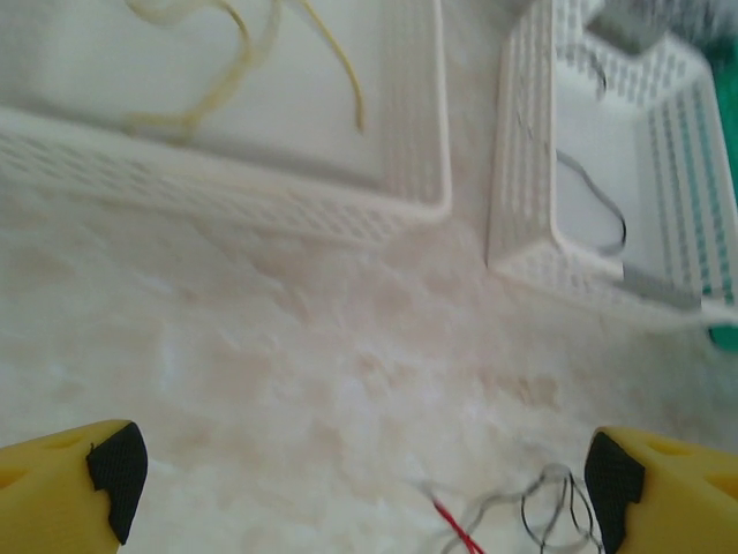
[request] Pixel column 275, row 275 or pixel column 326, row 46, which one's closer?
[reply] pixel column 275, row 275
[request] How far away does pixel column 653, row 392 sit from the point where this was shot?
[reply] 15.8 inches
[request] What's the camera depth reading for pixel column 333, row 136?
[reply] 13.7 inches
